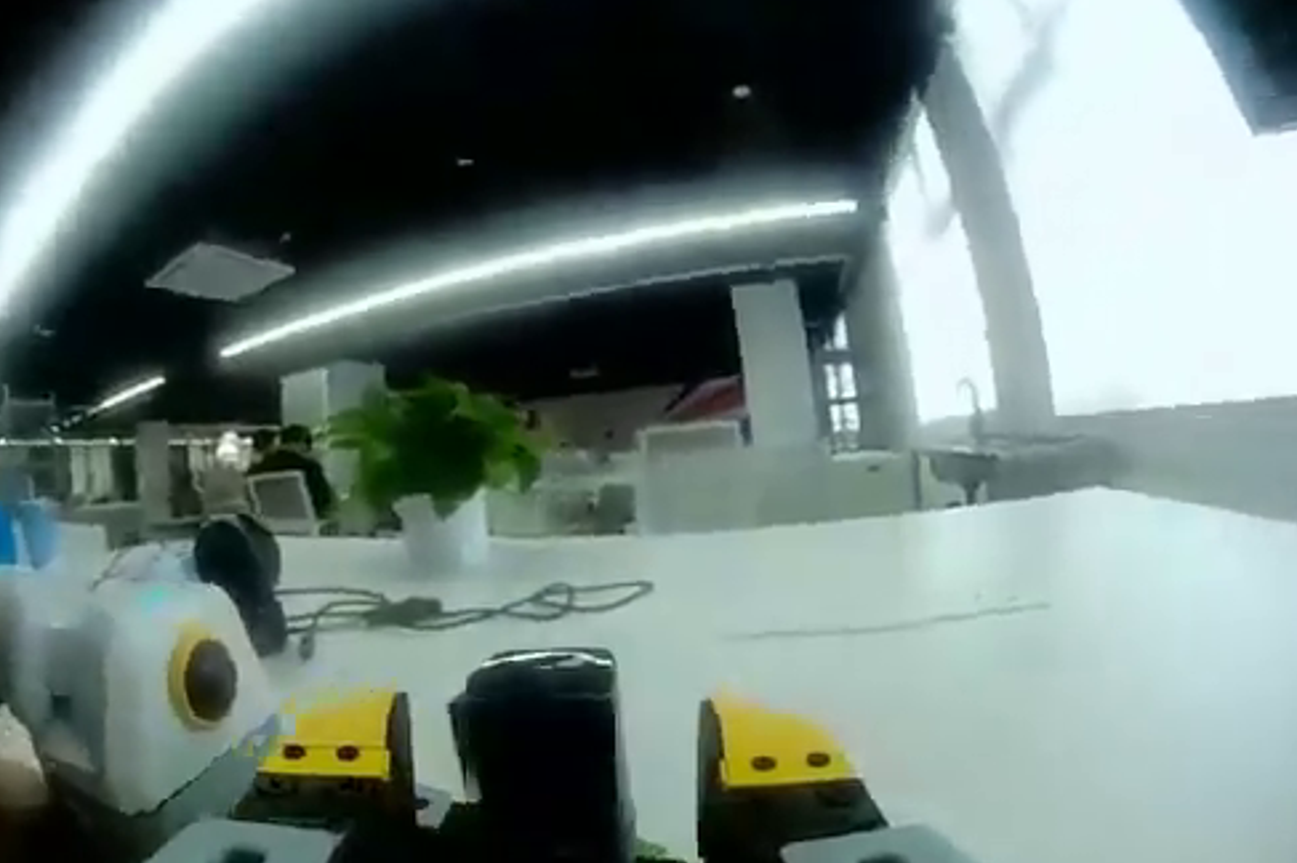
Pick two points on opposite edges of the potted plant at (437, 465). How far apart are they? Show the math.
Physical span ≈ 25.9 cm
Edge pixels: (380, 510), (509, 411)
Span in pixels = √((509 − 380)² + (510 − 411)²) = 163 px
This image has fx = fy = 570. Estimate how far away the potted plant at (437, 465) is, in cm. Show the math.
Depth = focal length × physical span ÷ span in pixels = 570 × 25.9 ÷ 163 = 90.6 cm
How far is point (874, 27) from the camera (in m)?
1.97
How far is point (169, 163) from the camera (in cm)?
222.8
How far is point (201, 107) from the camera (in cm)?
193.8
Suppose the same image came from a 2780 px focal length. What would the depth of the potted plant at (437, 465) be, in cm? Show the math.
Depth = focal length × physical span ÷ span in pixels = 2780 × 25.9 ÷ 163 = 441.7 cm
